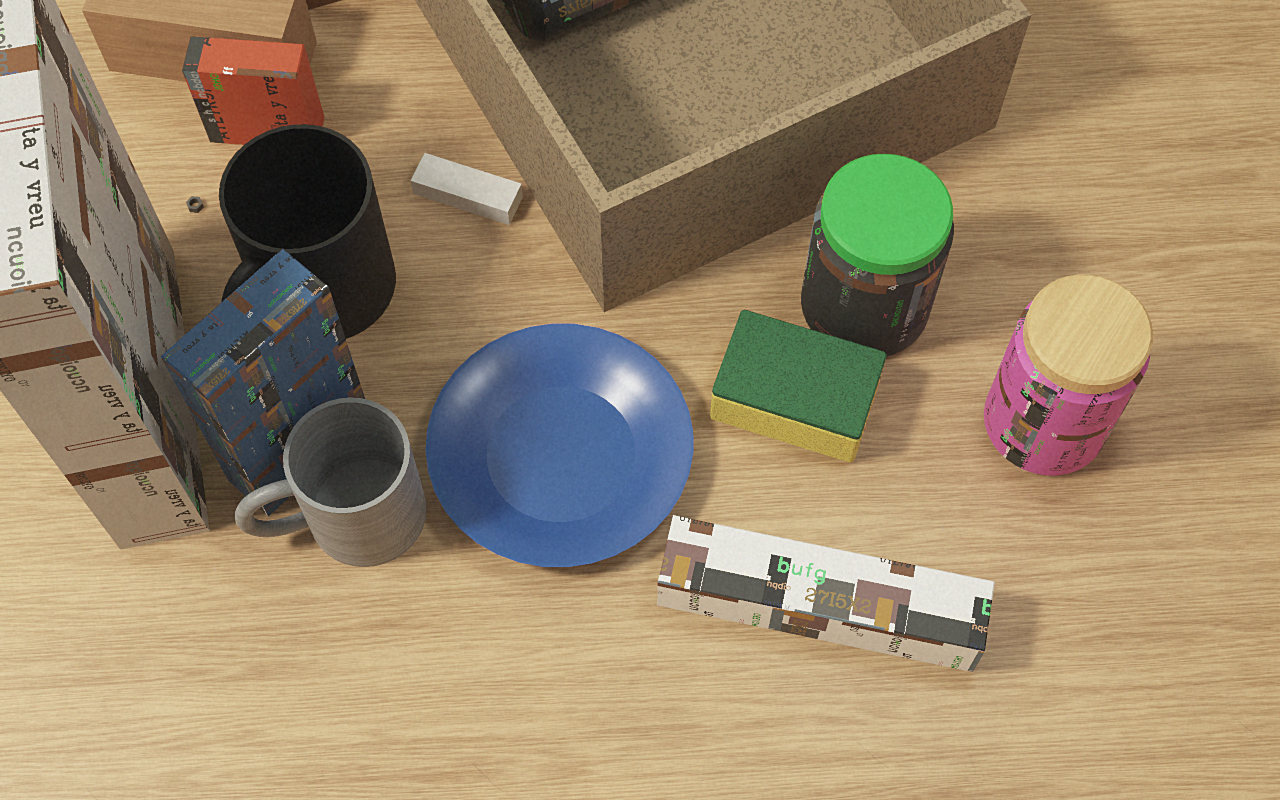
Q: Need depth of the surface at x=184, y=527 from the camera. Give it in millimetres. A rough figure will do. Format: JSON
A: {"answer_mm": 1031}
Q: Please tell me the depth of the surface at x=474, y=722 as seen from the camera. Give it in millimetres. A rough figure will do. Format: JSON
A: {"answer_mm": 993}
Q: How far into the scene is the box @ x=263, y=369, counting from the camera in millimetres? A rough figure will do. Format: JSON
A: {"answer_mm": 928}
Q: Need depth of the jar @ x=877, y=252 from the camera. Give it in millimetres. A rough figure will do. Format: JSON
A: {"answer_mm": 992}
Q: Where along the depth axis is the block @ x=467, y=188, counting from the camera in millimetres? A rough figure will do. Format: JSON
A: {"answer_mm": 1132}
Q: For this image, determine the depth of the surface at x=256, y=755. Give it in millimetres. A rough figure will do. Format: JSON
A: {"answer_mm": 985}
